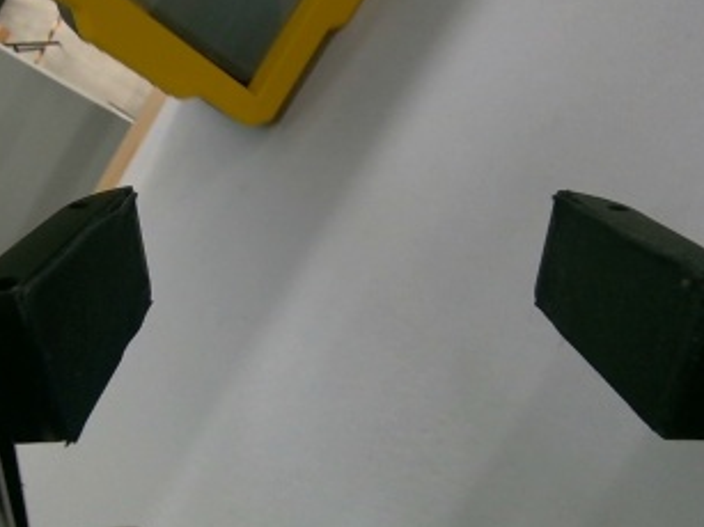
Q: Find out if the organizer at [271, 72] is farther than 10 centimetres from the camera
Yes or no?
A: yes
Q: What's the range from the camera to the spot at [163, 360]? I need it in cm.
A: around 27.8 centimetres
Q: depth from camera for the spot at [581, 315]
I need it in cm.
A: around 9.5 centimetres
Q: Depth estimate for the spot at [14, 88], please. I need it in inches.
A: around 43.0 inches
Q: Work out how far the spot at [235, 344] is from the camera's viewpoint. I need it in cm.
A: around 24.5 centimetres
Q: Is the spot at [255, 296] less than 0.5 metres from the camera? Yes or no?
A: yes
